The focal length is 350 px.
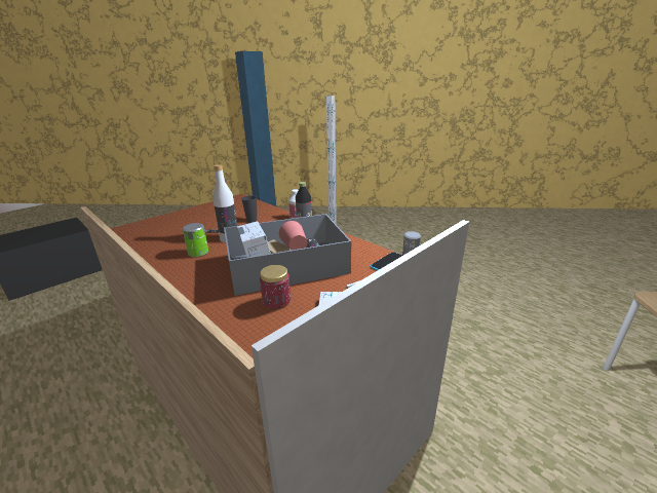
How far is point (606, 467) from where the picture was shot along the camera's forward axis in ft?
4.386

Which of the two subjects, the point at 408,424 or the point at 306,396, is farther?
the point at 408,424

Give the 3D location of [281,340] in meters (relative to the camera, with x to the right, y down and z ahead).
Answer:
(-0.082, 0.165, 0.609)

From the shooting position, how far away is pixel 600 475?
131.4 cm

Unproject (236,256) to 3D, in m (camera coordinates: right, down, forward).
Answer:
(-0.339, 0.036, 1.278)

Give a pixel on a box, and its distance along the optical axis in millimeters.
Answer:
(254, 239), 1050 millimeters

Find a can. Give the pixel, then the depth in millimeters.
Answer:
[195,239], 1250 millimeters

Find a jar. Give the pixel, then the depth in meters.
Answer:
[275,287], 0.952 meters

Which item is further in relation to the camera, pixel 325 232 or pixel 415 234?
pixel 325 232

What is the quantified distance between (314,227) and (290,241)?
23.7cm

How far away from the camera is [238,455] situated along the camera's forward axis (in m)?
0.899

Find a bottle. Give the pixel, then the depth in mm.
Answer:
[303,201], 1445 mm

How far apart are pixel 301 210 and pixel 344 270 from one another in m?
0.429

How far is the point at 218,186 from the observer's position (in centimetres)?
130.7

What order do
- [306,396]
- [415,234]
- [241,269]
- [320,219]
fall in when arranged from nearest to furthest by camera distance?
[306,396]
[241,269]
[415,234]
[320,219]

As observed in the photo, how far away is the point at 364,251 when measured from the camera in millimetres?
1302

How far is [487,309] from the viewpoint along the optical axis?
223.7 cm

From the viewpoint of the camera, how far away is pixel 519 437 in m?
1.456

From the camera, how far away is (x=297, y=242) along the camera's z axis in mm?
1120

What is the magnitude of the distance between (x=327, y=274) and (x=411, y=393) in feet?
1.597

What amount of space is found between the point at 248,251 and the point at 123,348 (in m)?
1.426
